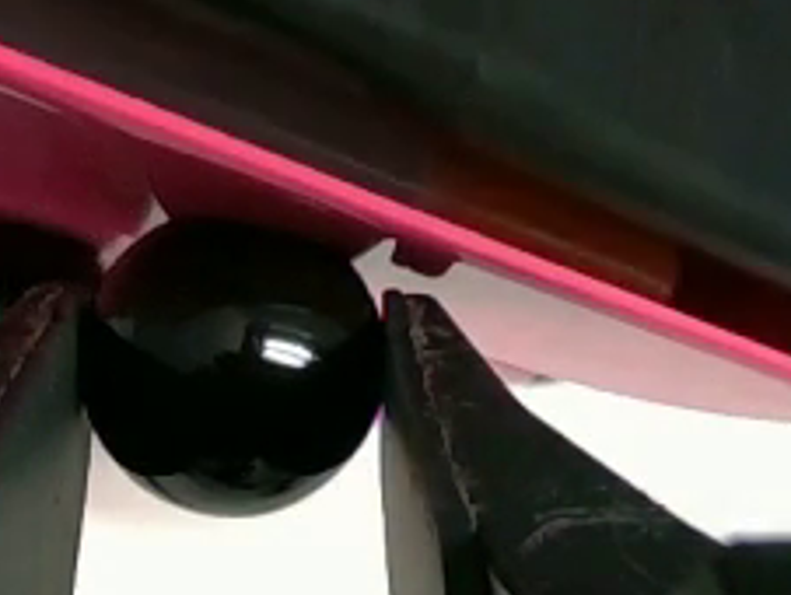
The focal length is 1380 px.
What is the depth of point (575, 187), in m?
0.127
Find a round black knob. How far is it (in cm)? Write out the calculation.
Location: (229, 362)
Endpoints: (231, 225), (231, 512)
Size in the image = 512 - 225 = 287 px
Physical size ≈ 2.9 cm
Depth = focal length * physical size / size in the image = 1380 * 2.9 / 287 = 13.9 cm
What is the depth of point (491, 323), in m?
0.155
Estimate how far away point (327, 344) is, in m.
0.134
